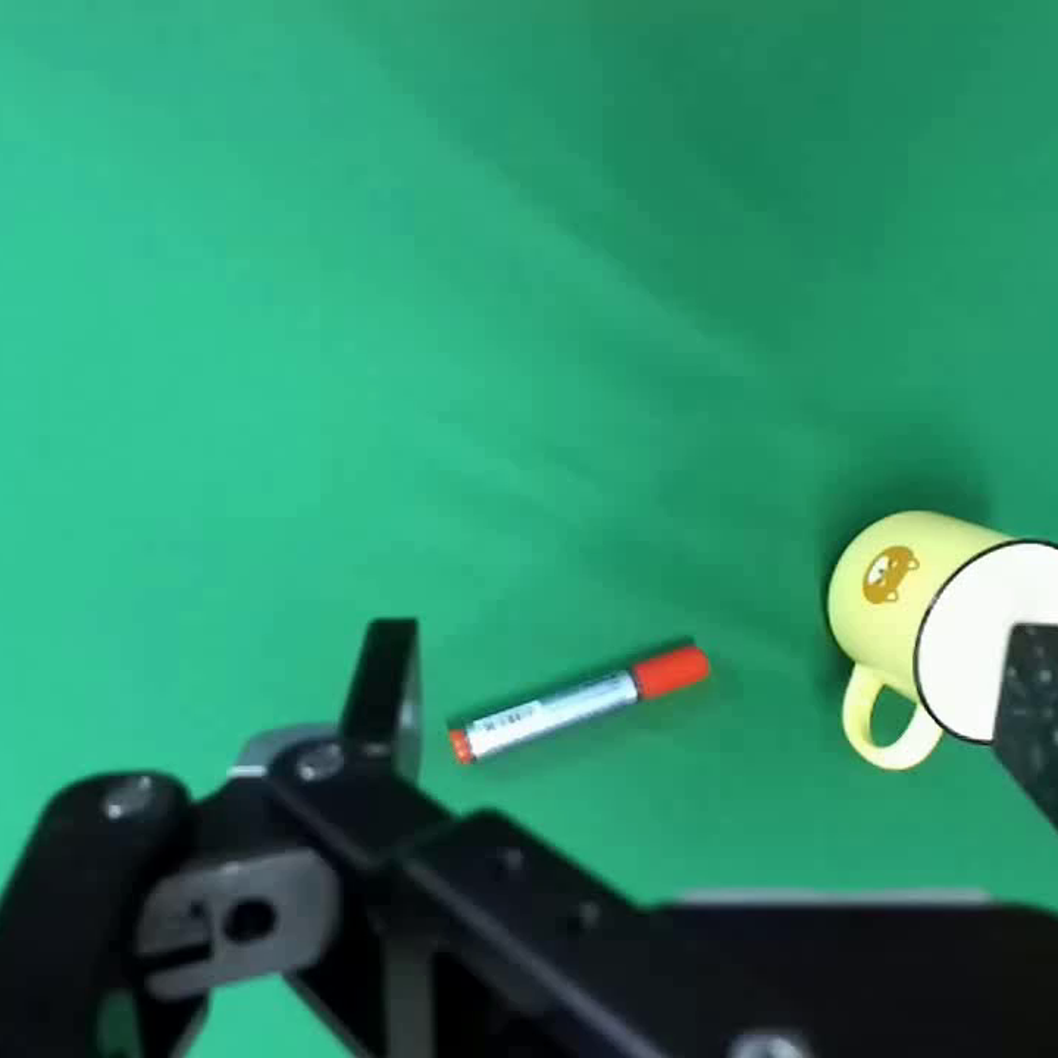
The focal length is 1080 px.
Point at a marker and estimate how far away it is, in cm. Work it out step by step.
Pixel: (675, 670)
Edge pixels: (454, 747), (706, 658)
Apparent size = sqrt((706 - 454)^2 + (747 - 658)^2) = 267 px
True size ≈ 12.7 cm
Depth = focal length * true size / apparent size = 1080 * 12.7 / 267 = 51.4 cm
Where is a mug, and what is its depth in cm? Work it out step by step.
Pixel: (936, 582)
Edge pixels: (949, 518), (983, 742)
Apparent size = sqrt((983 - 949)^2 + (742 - 518)^2) = 227 px
True size ≈ 10.2 cm
Depth = focal length * true size / apparent size = 1080 * 10.2 / 227 = 48.5 cm
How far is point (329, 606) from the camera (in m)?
0.474
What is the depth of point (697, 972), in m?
0.077
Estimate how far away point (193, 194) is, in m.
0.418
